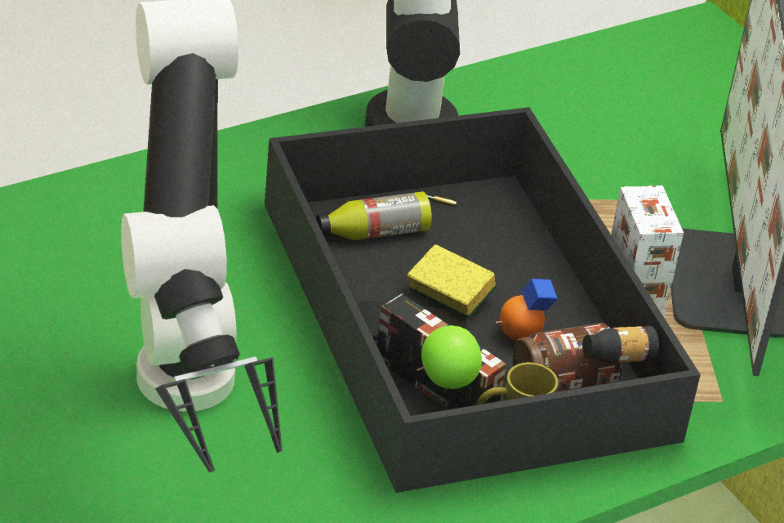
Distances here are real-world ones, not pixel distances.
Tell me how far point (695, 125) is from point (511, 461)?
0.872 m

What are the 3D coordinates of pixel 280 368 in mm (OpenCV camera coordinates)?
(-148, 143, 2833)

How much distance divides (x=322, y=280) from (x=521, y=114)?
0.463 meters

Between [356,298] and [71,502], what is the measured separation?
1.787ft

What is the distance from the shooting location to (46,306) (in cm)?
288.7

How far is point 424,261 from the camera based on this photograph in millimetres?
2966

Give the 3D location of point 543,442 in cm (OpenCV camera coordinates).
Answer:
(19.2, 22.9, 270.4)

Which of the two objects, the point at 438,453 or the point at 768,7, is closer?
the point at 438,453

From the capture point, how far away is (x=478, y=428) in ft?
8.687

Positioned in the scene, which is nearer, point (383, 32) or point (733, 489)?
point (733, 489)

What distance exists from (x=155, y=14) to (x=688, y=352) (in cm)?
91.1

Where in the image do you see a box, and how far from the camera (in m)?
[648,238], 2.869 m

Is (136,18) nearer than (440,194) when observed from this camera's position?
Yes

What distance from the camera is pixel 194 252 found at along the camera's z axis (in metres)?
2.438

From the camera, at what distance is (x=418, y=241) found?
3067 millimetres

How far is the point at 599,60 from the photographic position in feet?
11.432

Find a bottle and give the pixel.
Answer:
(622, 344)

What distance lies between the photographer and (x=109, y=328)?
2.864 m

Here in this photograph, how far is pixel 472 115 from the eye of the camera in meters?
3.120
